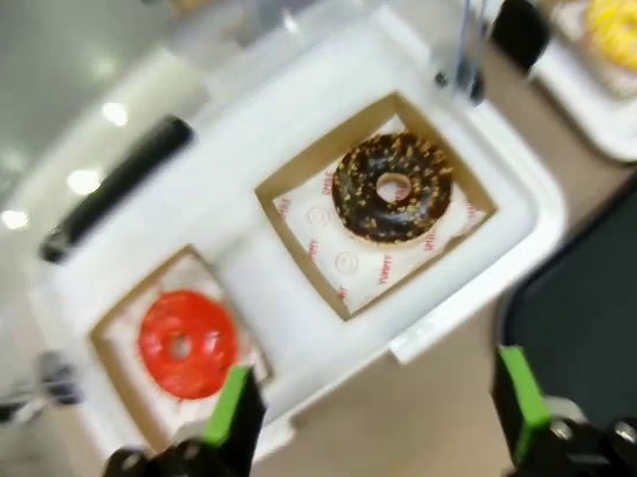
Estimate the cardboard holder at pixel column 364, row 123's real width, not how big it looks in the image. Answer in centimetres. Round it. 15 centimetres
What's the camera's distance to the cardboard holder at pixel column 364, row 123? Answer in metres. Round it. 0.34 metres
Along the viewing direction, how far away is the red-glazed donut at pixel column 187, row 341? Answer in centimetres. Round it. 32 centimetres
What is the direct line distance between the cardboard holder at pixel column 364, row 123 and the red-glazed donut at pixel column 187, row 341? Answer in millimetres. 228 millimetres
